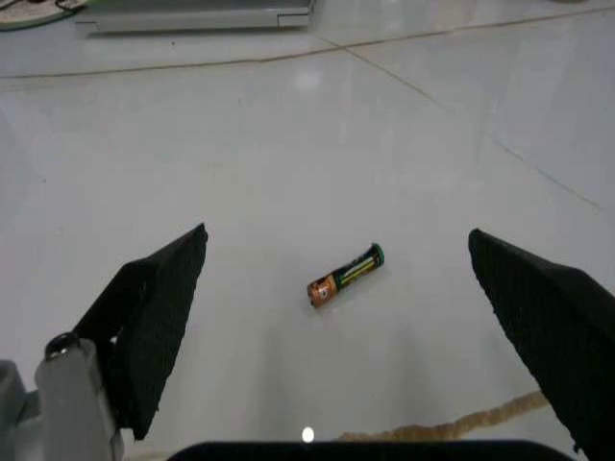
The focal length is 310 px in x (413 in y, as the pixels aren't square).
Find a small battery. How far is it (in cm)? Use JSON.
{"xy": [345, 275], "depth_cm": 15.1}
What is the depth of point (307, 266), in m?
0.166
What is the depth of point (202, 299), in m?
0.161
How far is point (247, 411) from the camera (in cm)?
12.9
